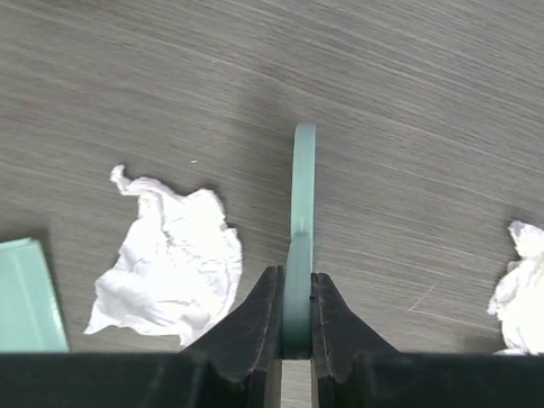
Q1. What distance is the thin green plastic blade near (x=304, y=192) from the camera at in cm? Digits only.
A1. 13.2

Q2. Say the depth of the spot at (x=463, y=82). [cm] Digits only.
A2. 30.2

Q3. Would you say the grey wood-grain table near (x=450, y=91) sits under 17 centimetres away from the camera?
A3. No

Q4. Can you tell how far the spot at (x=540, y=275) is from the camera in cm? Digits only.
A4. 30.3

